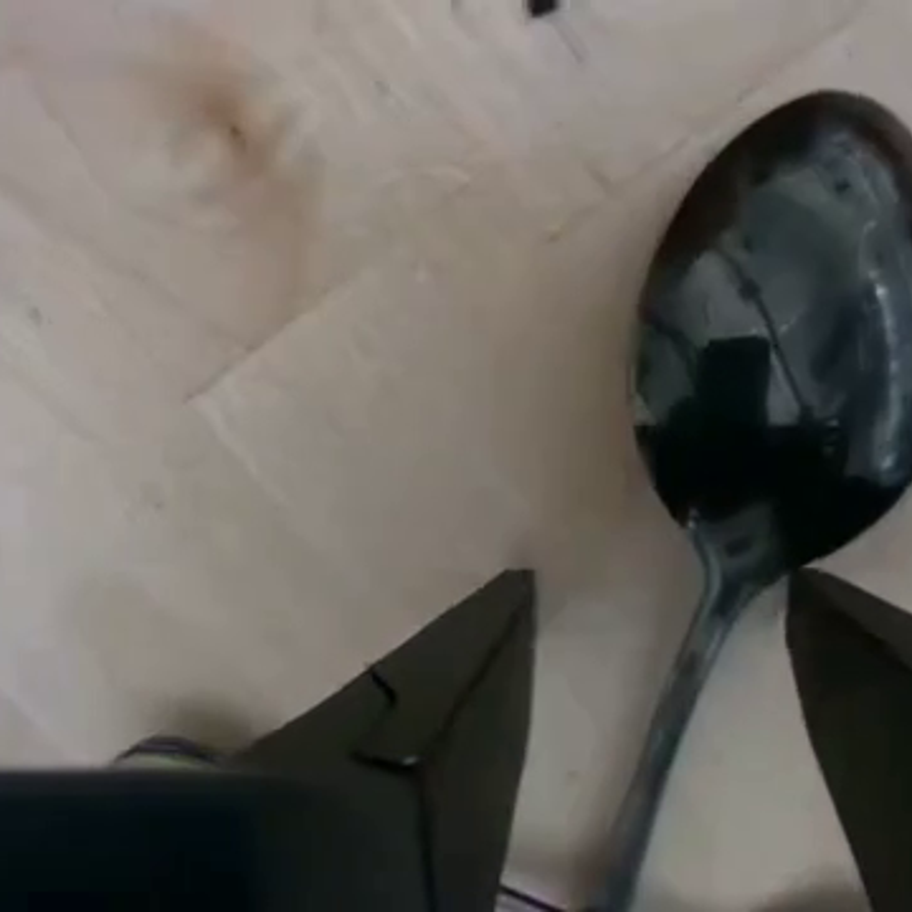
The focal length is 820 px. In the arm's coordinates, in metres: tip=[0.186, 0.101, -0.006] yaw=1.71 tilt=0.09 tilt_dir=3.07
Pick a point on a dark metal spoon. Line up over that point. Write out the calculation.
Dark metal spoon: pixel (794, 330)
Going straight down, the gripper lands at: (658, 597)
Offset right in the picture ≈ 0.013 m
Offset up in the picture ≈ 0.037 m
Picture right, in the arm's axes = (cos(yaw), sin(yaw)) = (cos(1.71), sin(1.71)) = (-0.139, 0.990)
Picture up, in the arm's axes = (-sin(yaw), cos(yaw)) = (-0.990, -0.139)
Move = offset right · picture right + offset up · picture up = 0.013 · (-0.139, 0.990) + 0.037 · (-0.990, -0.139) = (-0.038, 0.008) m
New position = tip + move = (0.186, 0.101) + (-0.038, 0.008) = (0.148, 0.109) m
Distance to move = √((-0.038)² + 0.008²) = 0.039 m
Already lined up (within 0.02 m)? 0.039 ≥ 0.02, so no
